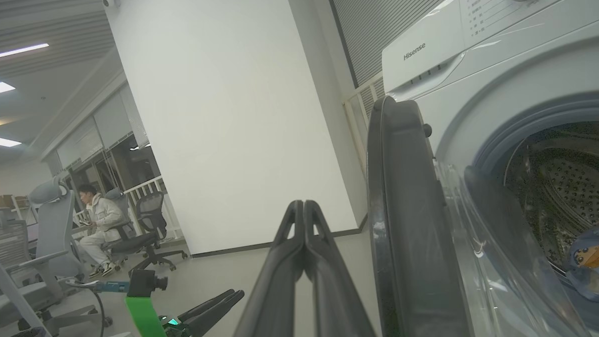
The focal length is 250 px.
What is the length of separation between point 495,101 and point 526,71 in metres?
0.05

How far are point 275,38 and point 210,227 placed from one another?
175.8 centimetres

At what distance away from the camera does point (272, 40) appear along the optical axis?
1783 millimetres

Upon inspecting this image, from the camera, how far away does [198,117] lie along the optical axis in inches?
85.46

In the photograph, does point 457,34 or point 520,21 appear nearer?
point 520,21

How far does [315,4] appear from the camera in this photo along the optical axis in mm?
2143

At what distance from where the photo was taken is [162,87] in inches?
89.07

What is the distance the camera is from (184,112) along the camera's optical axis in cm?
222.2

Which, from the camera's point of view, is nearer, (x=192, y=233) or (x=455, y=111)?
(x=455, y=111)

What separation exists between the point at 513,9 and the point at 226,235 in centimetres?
239.2

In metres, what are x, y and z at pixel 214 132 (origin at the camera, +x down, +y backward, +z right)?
(-0.310, -2.139, -0.740)

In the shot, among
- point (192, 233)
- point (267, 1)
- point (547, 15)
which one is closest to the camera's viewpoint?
point (547, 15)

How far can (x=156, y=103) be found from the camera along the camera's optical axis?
233.5 centimetres

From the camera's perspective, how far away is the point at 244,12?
1815 mm

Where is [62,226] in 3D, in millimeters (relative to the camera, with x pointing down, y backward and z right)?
(395, -1572, -1628)

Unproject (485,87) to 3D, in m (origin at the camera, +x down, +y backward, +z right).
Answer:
(-0.118, -0.365, 0.272)

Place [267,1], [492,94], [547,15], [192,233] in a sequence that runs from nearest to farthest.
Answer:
1. [547,15]
2. [492,94]
3. [267,1]
4. [192,233]

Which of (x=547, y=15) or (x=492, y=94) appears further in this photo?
(x=492, y=94)

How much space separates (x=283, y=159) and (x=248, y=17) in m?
1.04

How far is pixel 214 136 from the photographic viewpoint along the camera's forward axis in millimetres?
2148

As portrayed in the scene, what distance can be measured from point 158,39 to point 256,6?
99.2 centimetres

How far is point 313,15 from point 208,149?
141.3 cm

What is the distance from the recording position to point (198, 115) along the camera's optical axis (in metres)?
2.17
